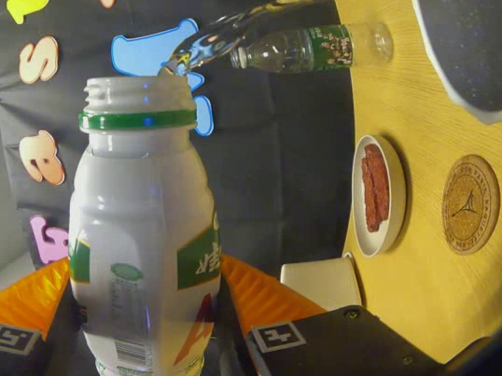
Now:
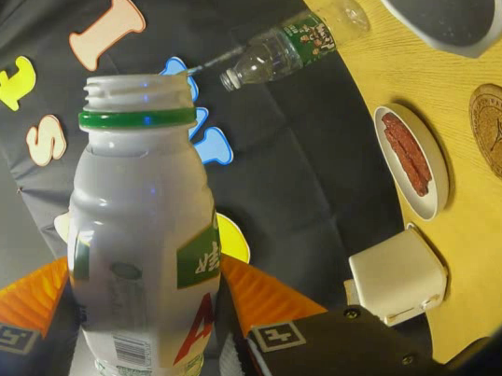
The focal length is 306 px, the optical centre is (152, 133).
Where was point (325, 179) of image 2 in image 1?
[287, 180]
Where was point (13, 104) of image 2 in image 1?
[19, 18]
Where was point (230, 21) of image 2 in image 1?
[260, 4]
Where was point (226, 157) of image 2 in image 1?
[206, 129]
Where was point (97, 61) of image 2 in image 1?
[115, 0]
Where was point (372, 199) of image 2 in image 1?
[324, 218]
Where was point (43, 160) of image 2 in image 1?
[29, 78]
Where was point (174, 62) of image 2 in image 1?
[188, 23]
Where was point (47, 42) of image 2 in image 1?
out of view
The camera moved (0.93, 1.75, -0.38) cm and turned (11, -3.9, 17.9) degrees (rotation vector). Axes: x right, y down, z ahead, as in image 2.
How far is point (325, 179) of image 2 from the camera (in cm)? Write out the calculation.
Match in image 1: (287, 180)
Lens distortion: too large to triangulate
Depth by eye ≈ 67.5 cm
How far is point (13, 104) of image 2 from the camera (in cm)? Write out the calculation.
Match in image 1: (19, 18)
Lens distortion: too large to triangulate
Depth by eye ≈ 121.9 cm
